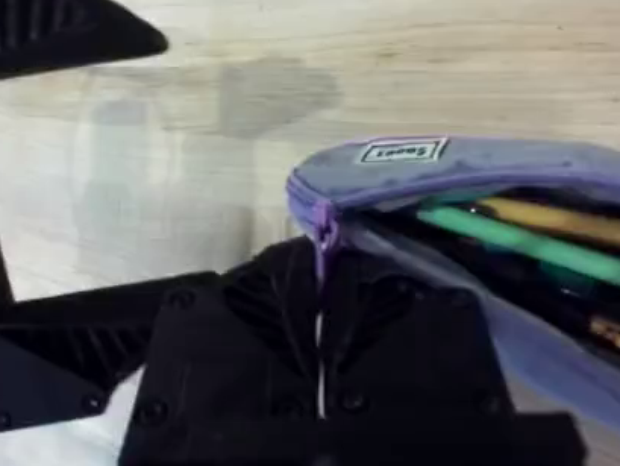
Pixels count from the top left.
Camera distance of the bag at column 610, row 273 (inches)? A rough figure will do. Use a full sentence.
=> In camera coordinates, the bag at column 610, row 273 has a depth of 9 in.
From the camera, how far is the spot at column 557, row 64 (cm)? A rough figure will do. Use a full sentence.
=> The camera sees the spot at column 557, row 64 at a depth of 27 cm.
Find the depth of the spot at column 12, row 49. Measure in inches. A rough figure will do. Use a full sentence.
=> Looking through the camera, the spot at column 12, row 49 is about 8 in away.
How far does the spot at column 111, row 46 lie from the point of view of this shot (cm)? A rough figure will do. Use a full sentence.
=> The camera sees the spot at column 111, row 46 at a depth of 21 cm.
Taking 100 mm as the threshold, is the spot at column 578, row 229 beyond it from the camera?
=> Yes
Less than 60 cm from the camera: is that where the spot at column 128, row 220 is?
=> Yes
